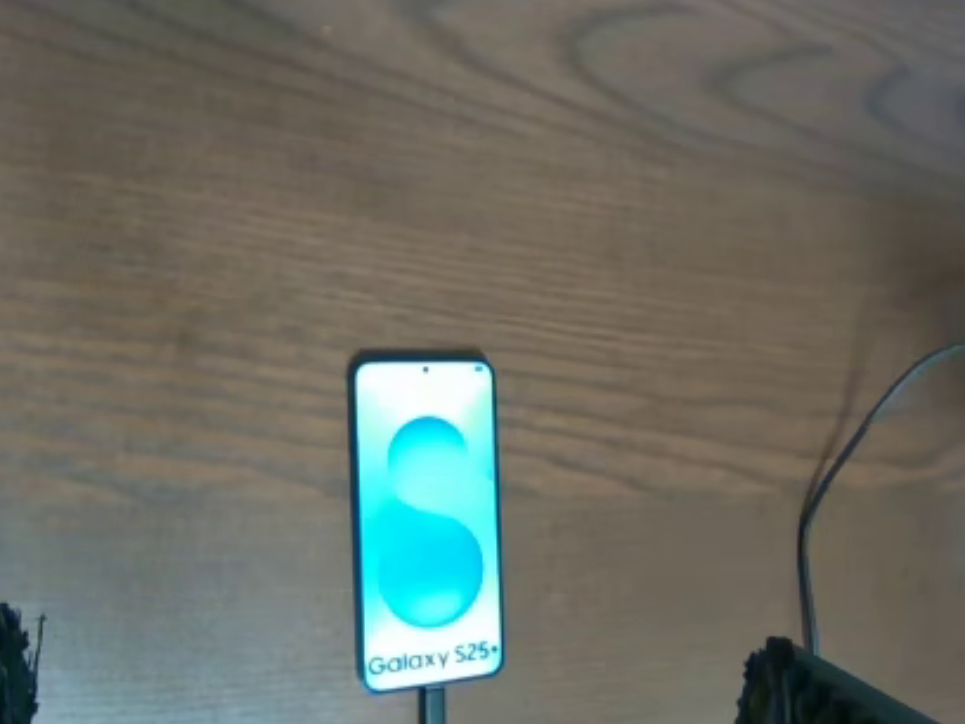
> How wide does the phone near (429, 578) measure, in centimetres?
Best guess: 7.5 cm.
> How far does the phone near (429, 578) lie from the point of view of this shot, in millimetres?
About 371 mm.
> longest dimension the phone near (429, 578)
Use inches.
Roughly 6.3 in.
